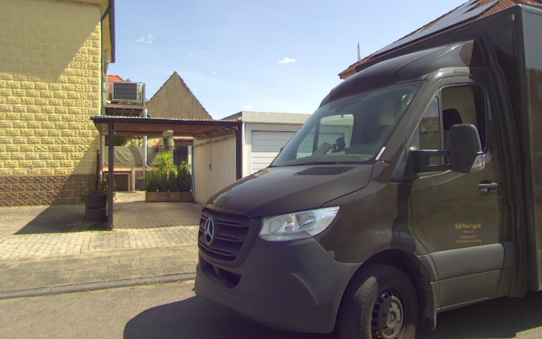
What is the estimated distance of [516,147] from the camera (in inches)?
148

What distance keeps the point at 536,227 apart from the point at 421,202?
1.24m

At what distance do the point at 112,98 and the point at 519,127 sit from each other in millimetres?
17204

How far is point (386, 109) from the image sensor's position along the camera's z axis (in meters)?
5.19

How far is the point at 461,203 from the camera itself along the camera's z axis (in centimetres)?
339

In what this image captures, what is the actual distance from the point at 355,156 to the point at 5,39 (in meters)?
13.0

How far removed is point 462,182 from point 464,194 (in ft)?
0.40

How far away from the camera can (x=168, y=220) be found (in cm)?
942

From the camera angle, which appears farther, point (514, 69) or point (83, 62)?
point (83, 62)

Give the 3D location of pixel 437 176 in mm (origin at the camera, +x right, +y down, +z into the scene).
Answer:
(1326, 53, 3314)

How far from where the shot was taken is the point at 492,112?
378 centimetres

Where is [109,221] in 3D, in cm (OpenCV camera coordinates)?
(-370, 114, 928)

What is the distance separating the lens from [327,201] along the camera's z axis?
2967 millimetres

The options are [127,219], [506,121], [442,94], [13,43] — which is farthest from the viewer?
[13,43]

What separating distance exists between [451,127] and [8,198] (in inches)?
510

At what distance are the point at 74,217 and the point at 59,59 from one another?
583cm

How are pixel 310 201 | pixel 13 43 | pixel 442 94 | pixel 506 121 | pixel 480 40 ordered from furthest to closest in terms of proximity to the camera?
pixel 13 43
pixel 480 40
pixel 506 121
pixel 442 94
pixel 310 201

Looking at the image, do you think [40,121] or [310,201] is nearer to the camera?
[310,201]

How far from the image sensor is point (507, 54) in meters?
3.86

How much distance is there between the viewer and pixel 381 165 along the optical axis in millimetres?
3130

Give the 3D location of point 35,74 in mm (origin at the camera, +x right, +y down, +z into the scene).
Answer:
(-7459, -2883, 12509)

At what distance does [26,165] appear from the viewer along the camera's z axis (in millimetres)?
12523

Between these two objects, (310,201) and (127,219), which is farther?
(127,219)
